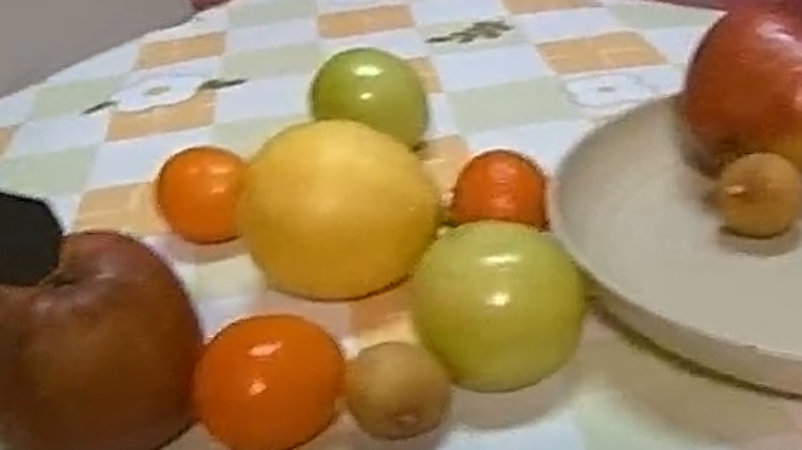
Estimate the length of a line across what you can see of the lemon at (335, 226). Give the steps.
Physical size ≈ 5.5 cm
Endpoints: (321, 299), (356, 124)
Size in pixels = √((356 - 321)² + (299 - 124)²) = 178 px
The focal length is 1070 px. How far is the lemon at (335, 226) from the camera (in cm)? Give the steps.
Distance = focal length × physical size / size in pixels = 1070 × 5.5 / 178 = 33.1 cm
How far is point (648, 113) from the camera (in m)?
0.38
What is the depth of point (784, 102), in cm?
32.2
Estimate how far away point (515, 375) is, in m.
0.28
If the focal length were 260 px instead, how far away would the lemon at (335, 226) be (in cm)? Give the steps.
Distance = focal length × physical size / size in pixels = 260 × 5.5 / 178 = 8.0 cm
